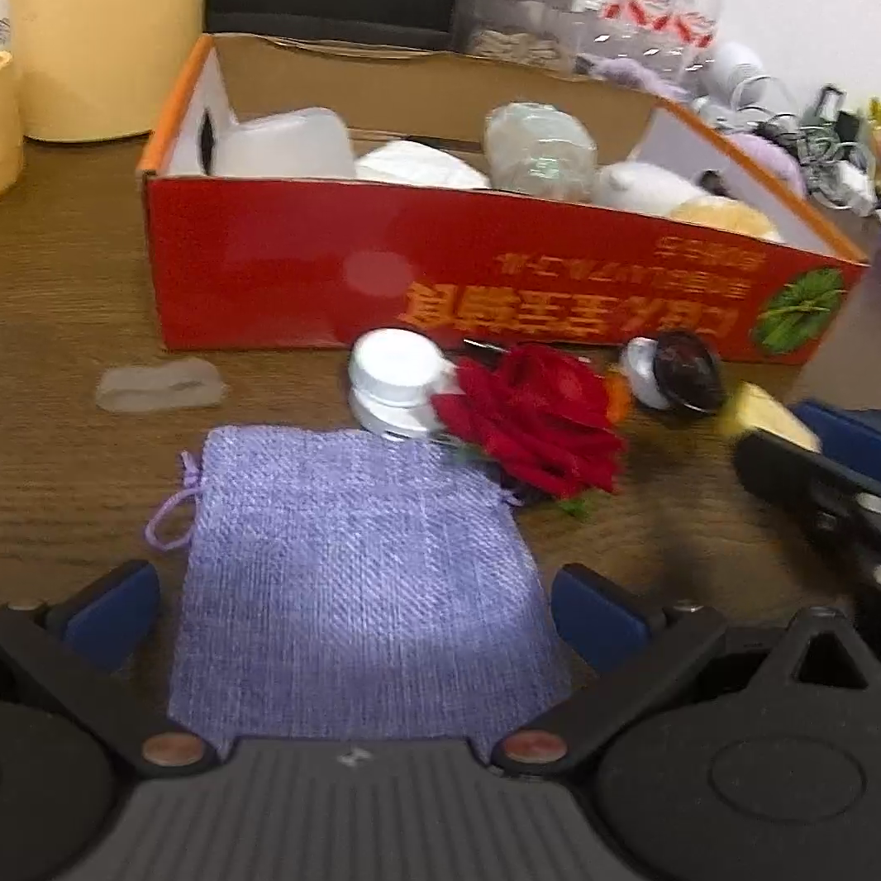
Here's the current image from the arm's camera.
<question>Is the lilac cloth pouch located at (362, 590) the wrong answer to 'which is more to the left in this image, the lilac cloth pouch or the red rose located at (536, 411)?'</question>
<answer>No</answer>
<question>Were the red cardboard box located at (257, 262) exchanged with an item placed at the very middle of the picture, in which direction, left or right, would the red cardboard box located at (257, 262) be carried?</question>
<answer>Right</answer>
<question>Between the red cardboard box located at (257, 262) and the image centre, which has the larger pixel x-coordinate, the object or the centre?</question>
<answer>The centre</answer>
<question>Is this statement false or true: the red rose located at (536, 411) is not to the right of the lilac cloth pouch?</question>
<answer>False</answer>
